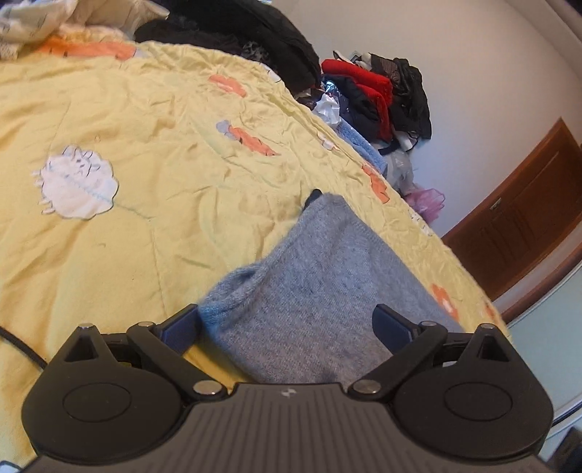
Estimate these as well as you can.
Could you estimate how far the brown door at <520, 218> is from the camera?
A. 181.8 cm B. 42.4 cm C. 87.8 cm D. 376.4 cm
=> A
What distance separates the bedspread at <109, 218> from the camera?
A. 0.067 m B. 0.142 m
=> B
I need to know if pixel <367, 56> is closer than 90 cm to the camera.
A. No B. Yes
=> A
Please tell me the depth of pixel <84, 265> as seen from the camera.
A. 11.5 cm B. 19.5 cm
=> A
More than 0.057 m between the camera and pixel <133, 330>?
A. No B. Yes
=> B
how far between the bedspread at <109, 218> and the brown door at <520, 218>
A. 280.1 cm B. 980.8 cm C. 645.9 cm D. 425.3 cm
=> A
